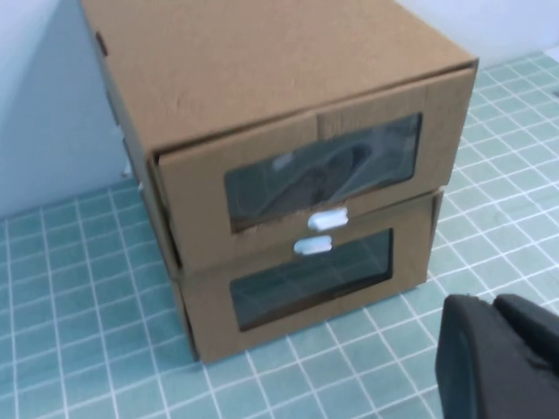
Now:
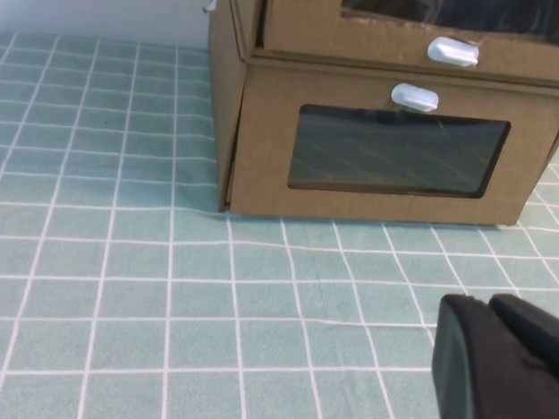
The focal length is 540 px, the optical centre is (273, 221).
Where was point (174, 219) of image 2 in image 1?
[163, 385]
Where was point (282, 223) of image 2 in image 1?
[247, 353]
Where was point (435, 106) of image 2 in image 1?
[330, 246]
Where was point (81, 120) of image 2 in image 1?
[58, 310]
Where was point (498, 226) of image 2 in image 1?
[415, 286]
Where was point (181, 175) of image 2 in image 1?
[154, 335]
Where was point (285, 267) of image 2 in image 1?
[259, 398]
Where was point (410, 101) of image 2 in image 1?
[310, 252]
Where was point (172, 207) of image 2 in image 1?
[157, 374]
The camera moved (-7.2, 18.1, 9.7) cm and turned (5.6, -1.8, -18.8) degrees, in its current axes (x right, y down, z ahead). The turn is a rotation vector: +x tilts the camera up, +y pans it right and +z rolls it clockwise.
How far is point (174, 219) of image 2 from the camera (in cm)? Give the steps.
Same point in image 1: (163, 385)
Lens distortion: small
Without the rotation = (163, 385) rotated by (-5.6, 1.8, 18.8) degrees = (120, 399)
Shift in y = 399 − 219 = 180 px
Pixels from centre = 399 − 221 = 178 px
Depth = (focal length × move down − pixels from centre × move ahead) / shift = (540 × 18.1 − 178 × 9.7) / 180 = (9774 − 1726.6) / 180 = 8047.4 / 180 = 44.7 cm
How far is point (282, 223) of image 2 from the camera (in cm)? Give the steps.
Same point in image 1: (247, 353)
Lens distortion: small
Without the rotation = (247, 353) rotated by (-5.6, 1.8, 18.8) degrees = (212, 396)
Shift in y = 396 − 223 = 173 px
Pixels from centre = 396 − 221 = 175 px
Depth = (focal length × move down − pixels from centre × move ahead) / shift = (540 × 18.1 − 175 × 9.7) / 173 = (9774 − 1697.5) / 173 = 8076.5 / 173 = 46.7 cm
